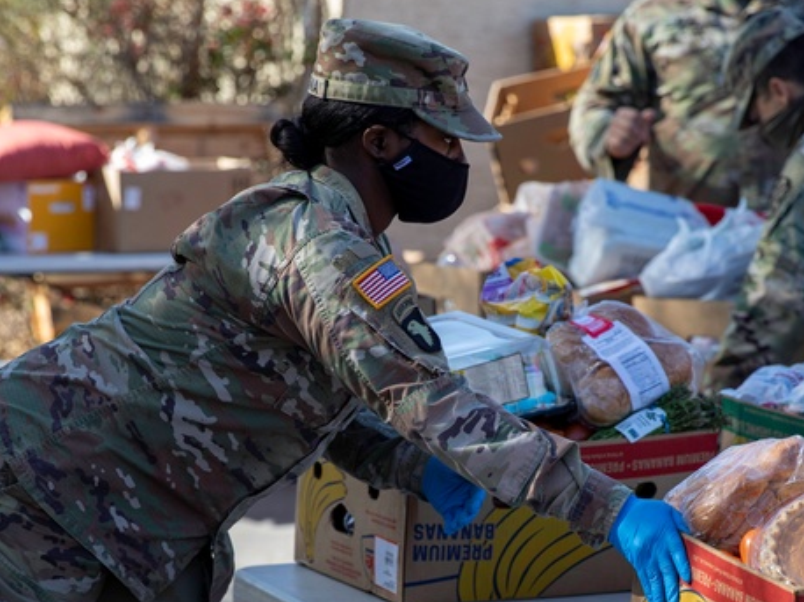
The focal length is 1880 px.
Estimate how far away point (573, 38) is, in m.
8.250
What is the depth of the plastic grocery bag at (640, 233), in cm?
478.5
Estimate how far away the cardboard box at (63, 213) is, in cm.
723.0
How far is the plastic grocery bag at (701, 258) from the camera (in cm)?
461.7
